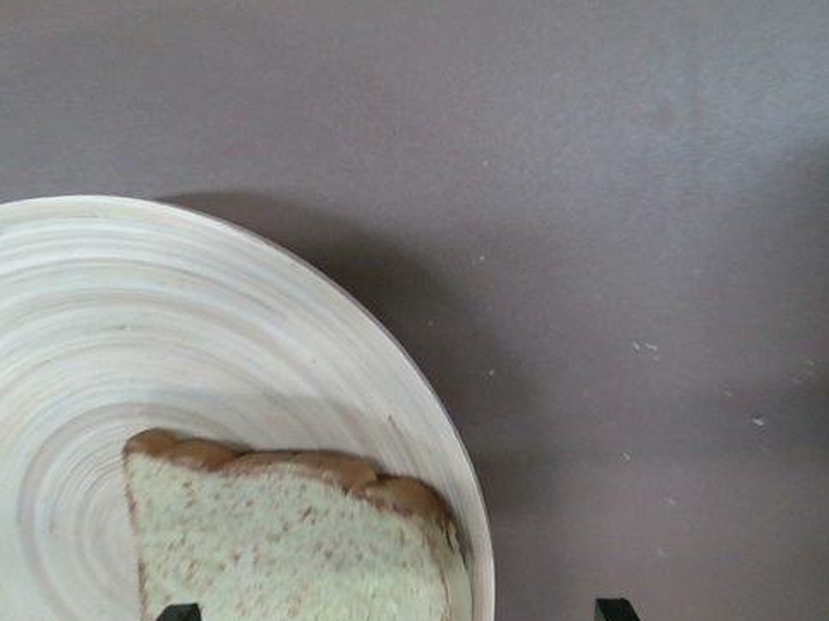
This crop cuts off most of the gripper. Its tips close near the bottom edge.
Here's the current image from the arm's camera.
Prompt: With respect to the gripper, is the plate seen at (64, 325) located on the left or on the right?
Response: I'm going with left.

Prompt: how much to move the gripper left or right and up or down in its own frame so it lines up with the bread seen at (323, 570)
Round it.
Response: Go 4 centimetres left and 3 centimetres down.

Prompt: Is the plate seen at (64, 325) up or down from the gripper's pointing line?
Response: Move up.

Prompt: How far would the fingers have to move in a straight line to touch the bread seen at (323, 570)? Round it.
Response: Estimated at 10 centimetres.

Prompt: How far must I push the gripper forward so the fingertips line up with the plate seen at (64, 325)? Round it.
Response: 11 centimetres or so.

